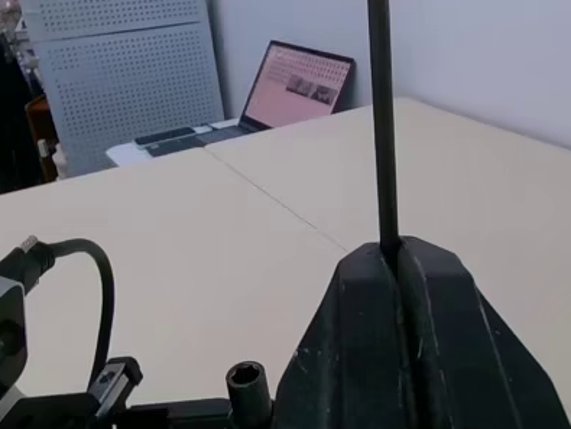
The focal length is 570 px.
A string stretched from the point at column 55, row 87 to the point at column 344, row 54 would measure 30.4 in.
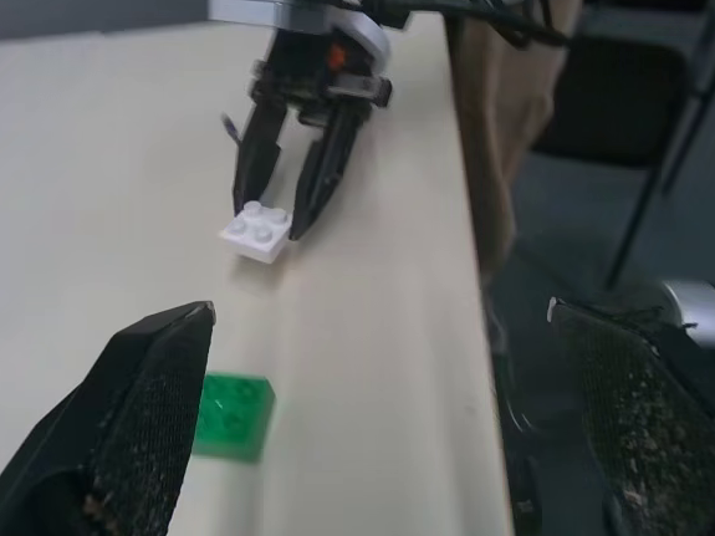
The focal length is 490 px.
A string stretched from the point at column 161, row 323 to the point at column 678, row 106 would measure 42.5 in.
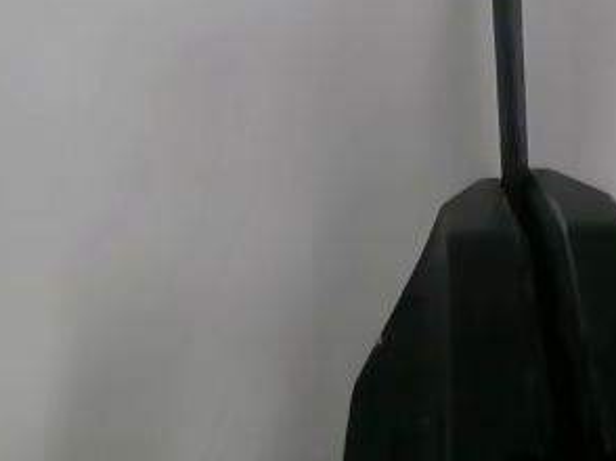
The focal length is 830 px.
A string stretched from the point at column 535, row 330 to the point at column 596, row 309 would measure 0.2 in.
